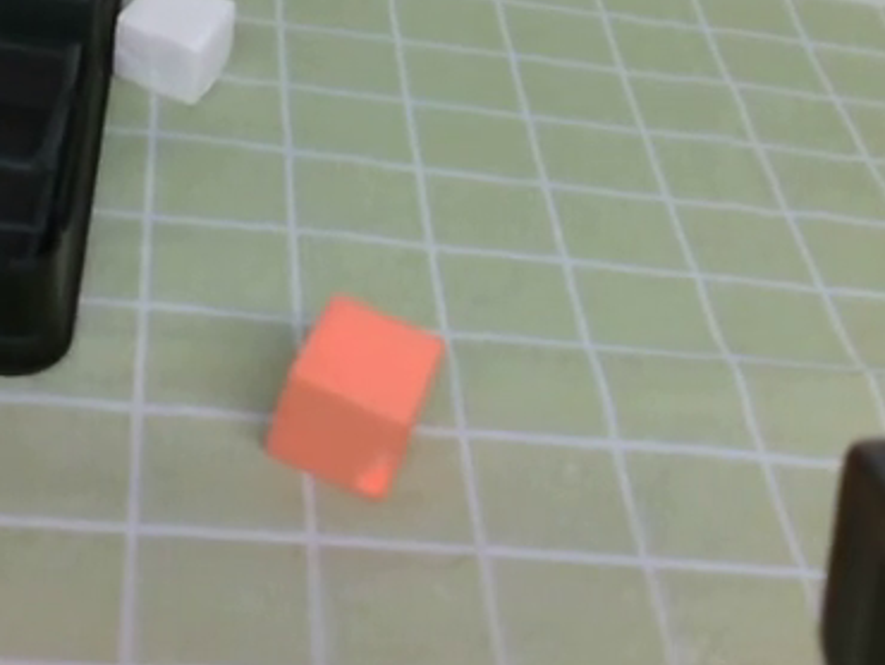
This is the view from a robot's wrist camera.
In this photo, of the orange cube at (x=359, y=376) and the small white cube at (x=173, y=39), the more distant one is the small white cube.
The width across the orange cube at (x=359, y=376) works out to 1.5 inches.
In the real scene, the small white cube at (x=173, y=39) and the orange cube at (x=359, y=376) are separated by 7.3 inches, point to point.
